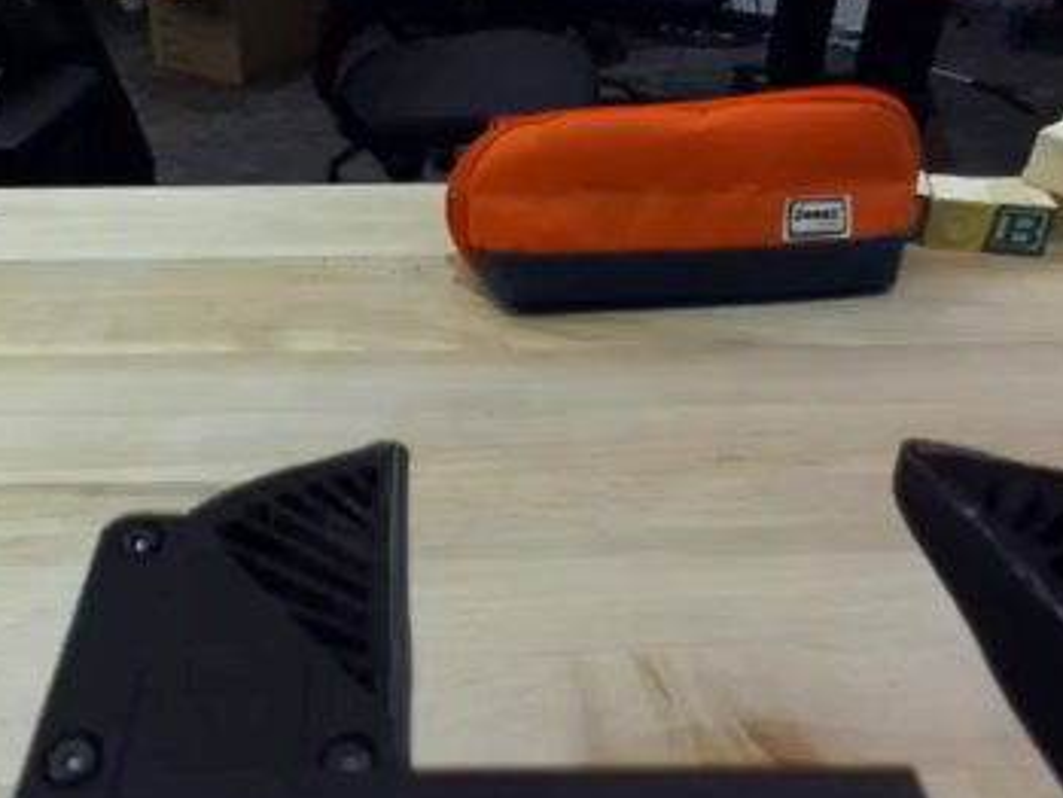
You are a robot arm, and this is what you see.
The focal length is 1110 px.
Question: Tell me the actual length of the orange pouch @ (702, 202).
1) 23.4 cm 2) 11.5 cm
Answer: 1

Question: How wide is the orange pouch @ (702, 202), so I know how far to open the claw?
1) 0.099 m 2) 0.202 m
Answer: 1

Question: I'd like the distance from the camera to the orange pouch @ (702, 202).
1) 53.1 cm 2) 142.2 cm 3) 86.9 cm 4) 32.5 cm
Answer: 1

